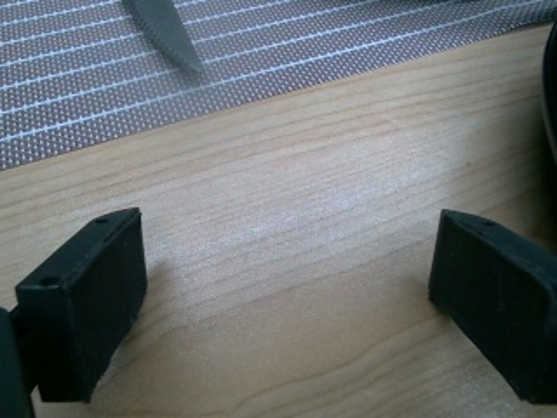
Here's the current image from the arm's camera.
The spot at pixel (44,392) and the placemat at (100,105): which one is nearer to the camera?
spot at pixel (44,392)
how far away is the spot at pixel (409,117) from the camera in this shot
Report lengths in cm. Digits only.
13.4
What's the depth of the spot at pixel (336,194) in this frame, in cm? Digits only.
11.7
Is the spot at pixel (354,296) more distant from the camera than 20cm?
No.
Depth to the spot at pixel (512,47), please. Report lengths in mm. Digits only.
156
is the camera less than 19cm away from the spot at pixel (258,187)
Yes.
